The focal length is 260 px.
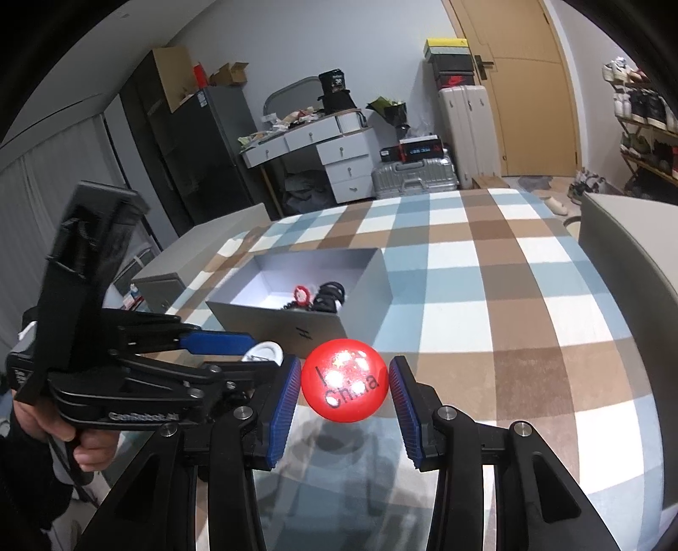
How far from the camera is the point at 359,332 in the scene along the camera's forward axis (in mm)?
210

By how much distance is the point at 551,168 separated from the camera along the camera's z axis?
57.60 inches

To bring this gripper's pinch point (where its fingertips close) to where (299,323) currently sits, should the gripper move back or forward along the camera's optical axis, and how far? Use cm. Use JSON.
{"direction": "forward", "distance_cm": 7.8}

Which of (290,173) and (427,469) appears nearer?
(427,469)

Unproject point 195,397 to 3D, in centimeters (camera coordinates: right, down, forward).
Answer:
(-7.1, 4.8, 10.1)

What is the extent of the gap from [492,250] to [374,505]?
0.303 m

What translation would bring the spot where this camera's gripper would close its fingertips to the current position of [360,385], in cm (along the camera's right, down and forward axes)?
(0.6, 0.5, -1.3)

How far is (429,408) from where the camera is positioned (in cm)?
8.0

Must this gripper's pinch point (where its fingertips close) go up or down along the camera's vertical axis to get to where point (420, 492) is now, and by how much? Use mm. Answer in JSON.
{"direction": "down", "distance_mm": 85}

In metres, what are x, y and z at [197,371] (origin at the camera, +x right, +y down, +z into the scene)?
(-0.078, 0.040, 0.116)

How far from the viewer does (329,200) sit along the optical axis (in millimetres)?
1908

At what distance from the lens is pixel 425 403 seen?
0.271 ft

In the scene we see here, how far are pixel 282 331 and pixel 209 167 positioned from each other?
221.7 cm

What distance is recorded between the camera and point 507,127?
4.674 feet

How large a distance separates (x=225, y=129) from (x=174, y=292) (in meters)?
1.753

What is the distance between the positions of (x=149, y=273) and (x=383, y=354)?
0.728 m

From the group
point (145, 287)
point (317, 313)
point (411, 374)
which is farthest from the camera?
point (145, 287)

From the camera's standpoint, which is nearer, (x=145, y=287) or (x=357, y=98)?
(x=145, y=287)

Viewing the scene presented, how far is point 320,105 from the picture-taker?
5.421 ft

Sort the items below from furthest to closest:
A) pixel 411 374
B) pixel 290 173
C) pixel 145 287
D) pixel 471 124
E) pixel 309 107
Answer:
1. pixel 290 173
2. pixel 309 107
3. pixel 471 124
4. pixel 145 287
5. pixel 411 374

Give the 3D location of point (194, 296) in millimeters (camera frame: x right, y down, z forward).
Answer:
(-303, 3, 458)

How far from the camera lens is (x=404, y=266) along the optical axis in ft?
1.057

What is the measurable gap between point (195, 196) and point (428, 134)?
209.7cm

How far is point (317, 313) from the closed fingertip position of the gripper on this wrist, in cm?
6.9

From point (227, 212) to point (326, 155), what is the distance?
1.075 metres

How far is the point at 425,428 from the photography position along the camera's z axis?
0.071m

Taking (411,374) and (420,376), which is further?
(420,376)
